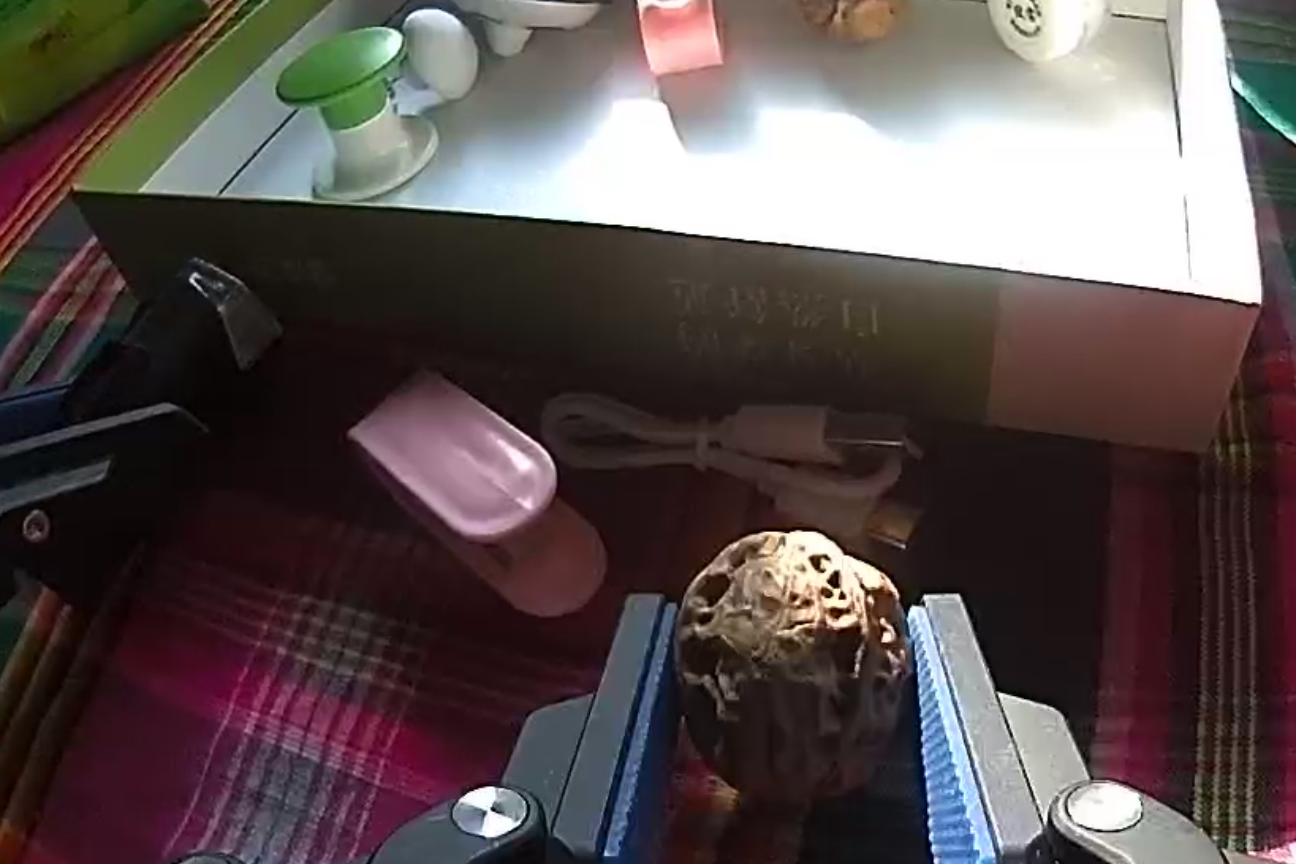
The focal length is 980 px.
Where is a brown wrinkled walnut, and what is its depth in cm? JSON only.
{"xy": [790, 662], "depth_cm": 10.2}
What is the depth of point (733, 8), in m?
0.255
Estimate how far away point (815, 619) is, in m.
0.105
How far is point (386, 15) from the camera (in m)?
0.280
